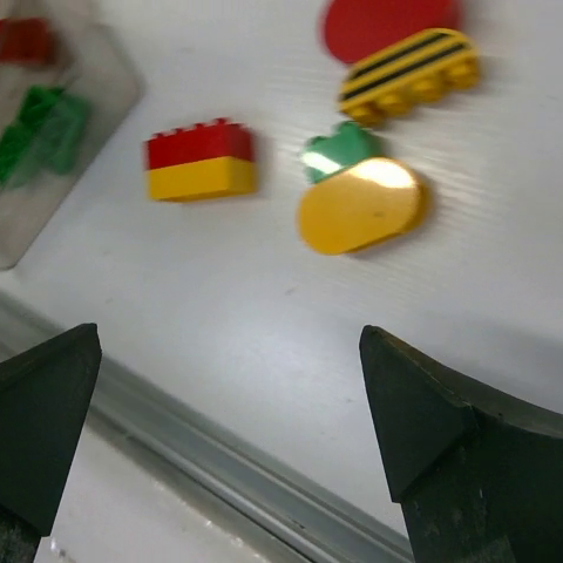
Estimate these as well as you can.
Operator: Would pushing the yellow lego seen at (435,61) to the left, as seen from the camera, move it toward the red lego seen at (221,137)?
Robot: yes
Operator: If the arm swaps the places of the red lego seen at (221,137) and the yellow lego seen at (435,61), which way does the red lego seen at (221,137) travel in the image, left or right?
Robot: right
